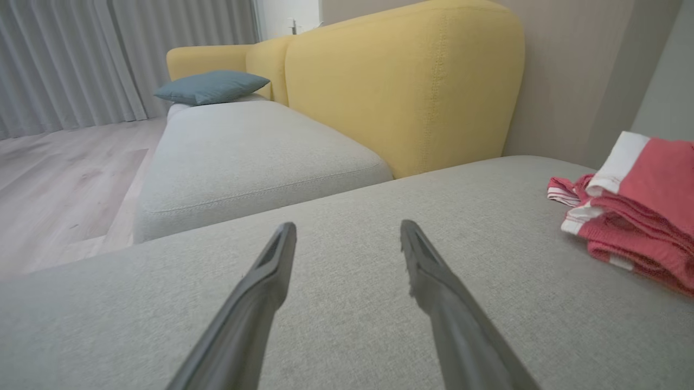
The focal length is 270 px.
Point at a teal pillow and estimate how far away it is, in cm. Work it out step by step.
Position in the image: (220, 85)
Edges: (154, 93), (268, 81)
Span in pixels = √((268 - 154)² + (93 - 81)²) = 115 px
Real span ≈ 65.6 cm
Distance from the camera = focal length × real span / span in pixels = 270 × 65.6 / 115 = 154.0 cm
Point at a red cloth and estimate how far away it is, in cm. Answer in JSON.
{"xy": [630, 201], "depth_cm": 21.6}
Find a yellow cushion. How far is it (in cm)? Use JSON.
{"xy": [403, 75], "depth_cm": 59.4}
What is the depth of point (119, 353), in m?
0.182
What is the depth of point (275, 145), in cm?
64.3
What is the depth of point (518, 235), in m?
0.285
